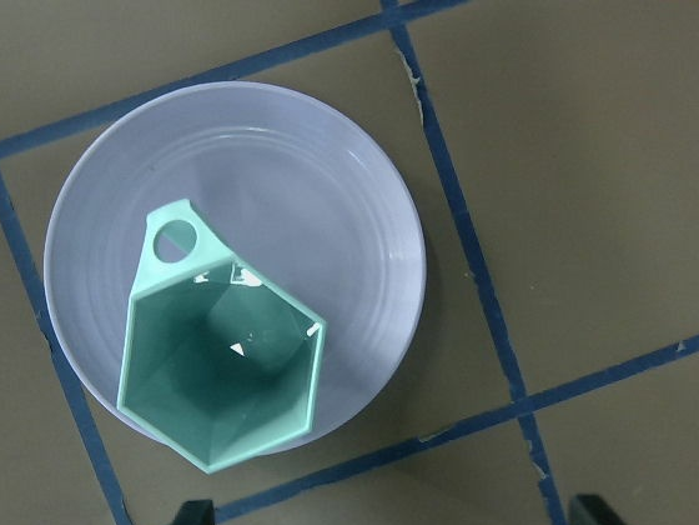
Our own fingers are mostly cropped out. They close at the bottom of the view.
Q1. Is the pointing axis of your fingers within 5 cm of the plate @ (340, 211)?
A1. No

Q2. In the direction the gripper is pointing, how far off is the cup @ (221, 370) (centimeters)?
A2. Approximately 16.7 cm

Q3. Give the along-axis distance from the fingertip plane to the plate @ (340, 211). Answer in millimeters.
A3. Approximately 180 mm

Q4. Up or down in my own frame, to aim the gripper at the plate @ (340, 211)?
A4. Up

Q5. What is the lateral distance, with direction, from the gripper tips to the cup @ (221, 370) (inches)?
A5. Left: 3.2 in

